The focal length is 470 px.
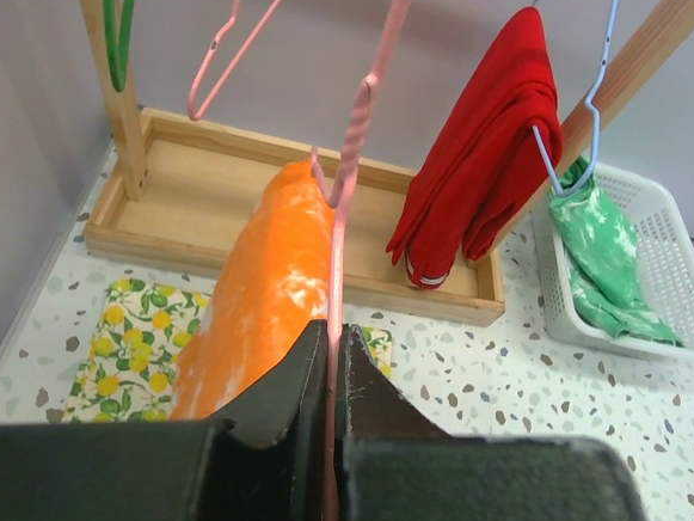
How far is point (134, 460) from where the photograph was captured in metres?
0.032

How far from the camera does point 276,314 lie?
0.832ft

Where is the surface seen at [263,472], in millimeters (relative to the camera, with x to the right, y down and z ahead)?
(-8, 21, 47)

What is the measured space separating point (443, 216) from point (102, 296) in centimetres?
42.9

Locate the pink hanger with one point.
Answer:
(352,142)

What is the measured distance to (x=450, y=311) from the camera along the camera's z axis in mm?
678

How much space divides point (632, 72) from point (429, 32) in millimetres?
285

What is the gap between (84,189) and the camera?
666mm

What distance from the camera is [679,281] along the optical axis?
74.0 cm

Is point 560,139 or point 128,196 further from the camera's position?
point 128,196

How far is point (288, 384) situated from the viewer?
3.68 inches

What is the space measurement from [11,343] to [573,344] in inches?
30.01

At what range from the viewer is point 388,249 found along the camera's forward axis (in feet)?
2.063

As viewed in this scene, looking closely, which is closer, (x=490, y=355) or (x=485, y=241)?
(x=485, y=241)

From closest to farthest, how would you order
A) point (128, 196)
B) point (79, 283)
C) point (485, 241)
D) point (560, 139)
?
point (560, 139)
point (485, 241)
point (79, 283)
point (128, 196)

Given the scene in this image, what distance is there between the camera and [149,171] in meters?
0.695

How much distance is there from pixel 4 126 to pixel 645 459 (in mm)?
914

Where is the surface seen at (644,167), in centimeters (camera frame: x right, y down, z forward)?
(52.8, -16.4, 80.0)
